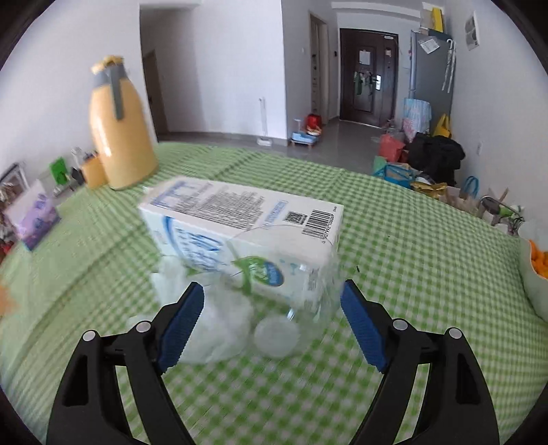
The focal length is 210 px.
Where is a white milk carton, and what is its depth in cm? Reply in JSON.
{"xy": [274, 241], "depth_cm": 15.5}
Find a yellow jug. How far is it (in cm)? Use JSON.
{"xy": [116, 119], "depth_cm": 31.6}
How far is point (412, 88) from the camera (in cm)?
173.3
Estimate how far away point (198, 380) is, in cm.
13.6
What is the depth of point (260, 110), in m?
2.57
